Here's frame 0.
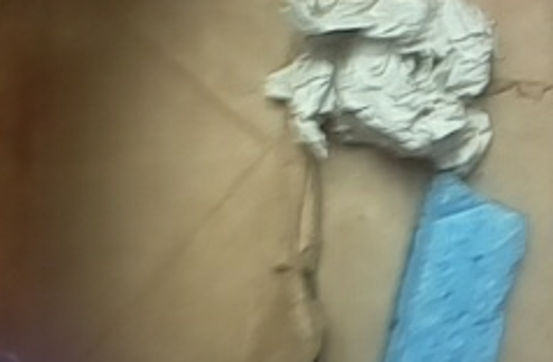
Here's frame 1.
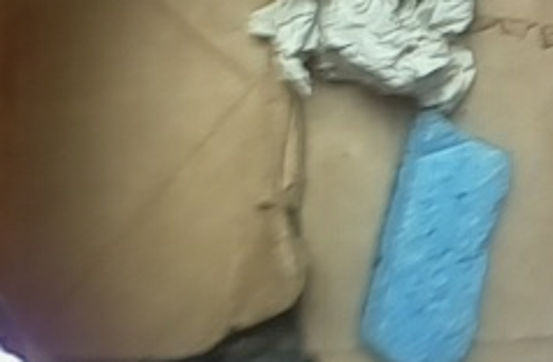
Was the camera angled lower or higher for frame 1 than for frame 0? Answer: Lower.
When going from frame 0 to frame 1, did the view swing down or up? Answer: Down.
